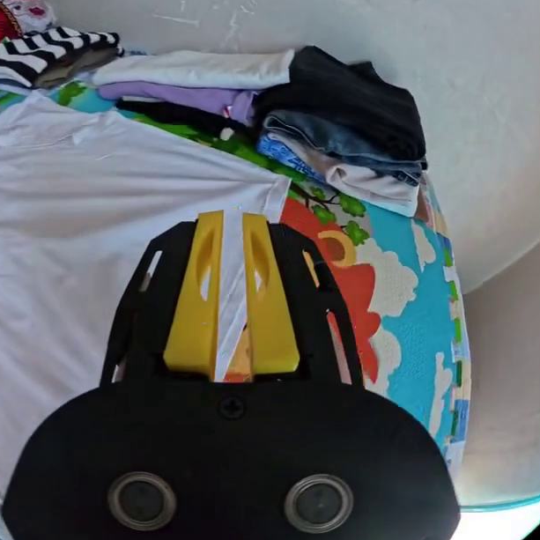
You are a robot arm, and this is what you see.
Q1. How much farther into the scene does point (x=189, y=70) lie than point (x=59, y=147)?
A1. About 67mm.

Q2. How far is point (x=423, y=32) from me, looking through this camera?
A2. Its depth is about 459mm.

Q3. Point (x=110, y=198) vs point (x=422, y=302), which is nearer the lens?
A3. I'd say point (x=110, y=198).

Q4. How far away does point (x=214, y=3) sit from the point where this was shot?
A4. Its depth is about 485mm.

Q5. Measure the straight-line distance from point (x=423, y=32) to point (x=214, y=3).
A5. The distance is about 701mm.

Q6. Quick check: how far is point (x=189, y=70) from point (x=204, y=129)?
A6. Just about 152mm.

Q7. Say how far point (x=59, y=147) is from point (x=422, y=302).
A7. My estimate is 832mm.

